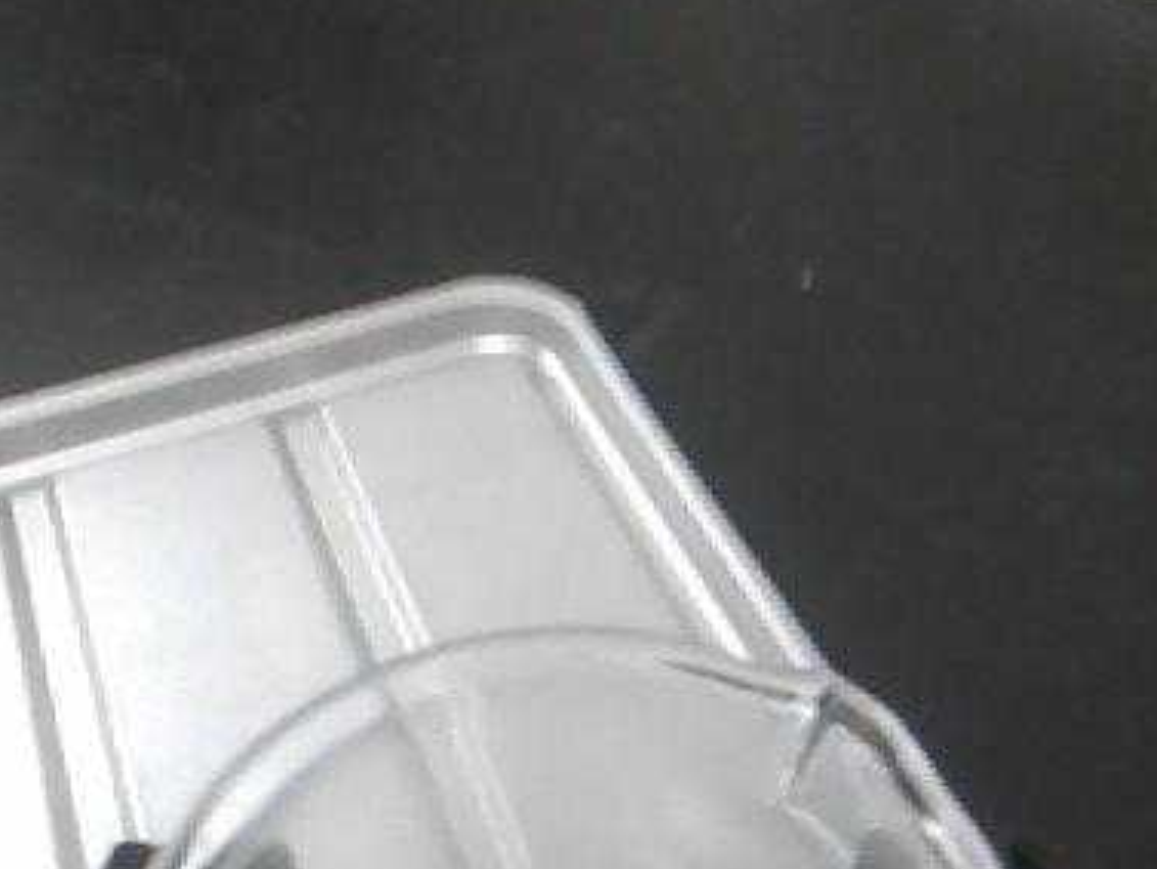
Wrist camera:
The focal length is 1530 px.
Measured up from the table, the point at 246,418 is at 0.0 centimeters.
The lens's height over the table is 16.7 centimeters.
